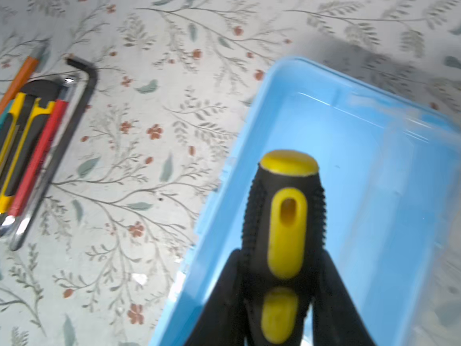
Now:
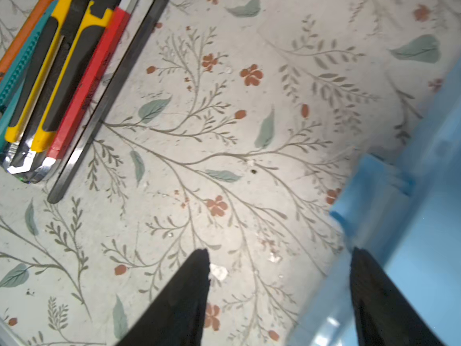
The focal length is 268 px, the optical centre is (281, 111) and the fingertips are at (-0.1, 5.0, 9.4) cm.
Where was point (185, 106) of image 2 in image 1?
[110, 160]
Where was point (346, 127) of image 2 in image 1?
[219, 157]
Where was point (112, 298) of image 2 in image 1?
[62, 316]
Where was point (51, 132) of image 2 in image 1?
[11, 196]
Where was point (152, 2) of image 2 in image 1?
[83, 91]
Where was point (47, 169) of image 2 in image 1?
[9, 225]
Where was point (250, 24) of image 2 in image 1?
[151, 97]
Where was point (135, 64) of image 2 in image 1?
[73, 136]
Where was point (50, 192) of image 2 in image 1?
[12, 243]
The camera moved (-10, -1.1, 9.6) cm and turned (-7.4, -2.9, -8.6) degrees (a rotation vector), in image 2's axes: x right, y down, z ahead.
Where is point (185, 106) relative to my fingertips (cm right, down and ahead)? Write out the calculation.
Match in image 1: (110, 160)
Lens distortion: small
With the camera's turn undone = (110, 160) rotated by (7.4, 2.9, 8.6) degrees = (127, 100)
Disparity in x = 127 - 185 = -58 px
Pixels from centre = 127 - 281 = -154 px
Depth = (focal length * move right - pixels from centre * move ahead) / disparity = (268 * (-10) - (-154) * 9.6) / (-58) = (-2680 - (-1478.4)) / (-58) = -1201.6 / (-58) = 20.7 cm
Right of the camera = (x - centre x) * depth / focal length = (185 - 281) * 20.7 / 268 = -7.4 cm
Down from the camera = (y - centre y) * depth / focal length = (106 - 111) * 20.7 / 268 = -0.4 cm
From the fingertips = (right, down, depth) - fingertips = (-7.4, -0.4, 20.7) - (-0.1, 5.0, 9.4) = (-7.3, -5.4, 11.3) cm
If I closed now, would that point be between the fingertips? no
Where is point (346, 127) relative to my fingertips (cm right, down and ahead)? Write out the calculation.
Match in image 1: (219, 157)
Lens distortion: small
With the camera's turn undone = (219, 157) rotated by (7.4, 2.9, 8.6) degrees = (230, 113)
Disparity in x = 230 - 346 = -116 px
Pixels from centre = 230 - 281 = -51 px
Depth = (focal length * move right - pixels from centre * move ahead) / disparity = (268 * (-10) - (-51) * 9.6) / (-116) = (-2680 - (-489.6)) / (-116) = -2190.4 / (-116) = 18.9 cm
Right of the camera = (x - centre x) * depth / focal length = (346 - 281) * 18.9 / 268 = 4.6 cm
Down from the camera = (y - centre y) * depth / focal length = (127 - 111) * 18.9 / 268 = 1.1 cm
From the fingertips = (right, down, depth) - fingertips = (4.6, 1.1, 18.9) - (-0.1, 5.0, 9.4) = (4.7, -3.9, 9.5) cm
If I closed now, would that point be between the fingertips? no
